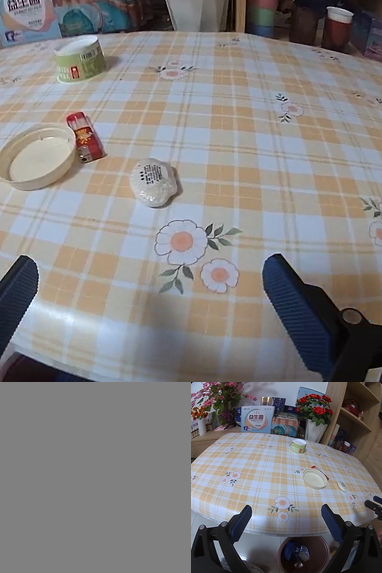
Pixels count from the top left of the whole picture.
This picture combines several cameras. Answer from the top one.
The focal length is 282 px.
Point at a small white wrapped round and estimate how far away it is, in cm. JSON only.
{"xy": [154, 181], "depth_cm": 23.3}
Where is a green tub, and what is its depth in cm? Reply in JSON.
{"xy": [80, 59], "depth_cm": 38.2}
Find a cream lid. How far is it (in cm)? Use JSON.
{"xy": [36, 157], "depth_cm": 29.0}
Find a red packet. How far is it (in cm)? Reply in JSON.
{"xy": [85, 136], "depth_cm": 28.9}
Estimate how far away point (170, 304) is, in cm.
17.6
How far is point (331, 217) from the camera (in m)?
0.206
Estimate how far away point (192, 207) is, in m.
0.229
